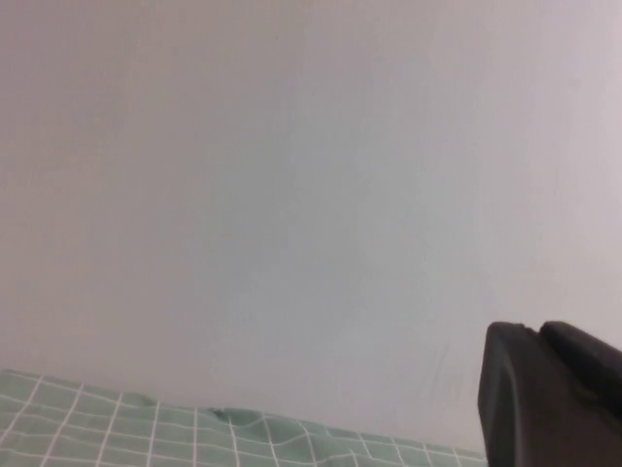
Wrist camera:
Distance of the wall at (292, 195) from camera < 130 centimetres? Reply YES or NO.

YES.

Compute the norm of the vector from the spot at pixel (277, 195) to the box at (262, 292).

Not in the image.

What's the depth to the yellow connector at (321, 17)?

Not in this picture.

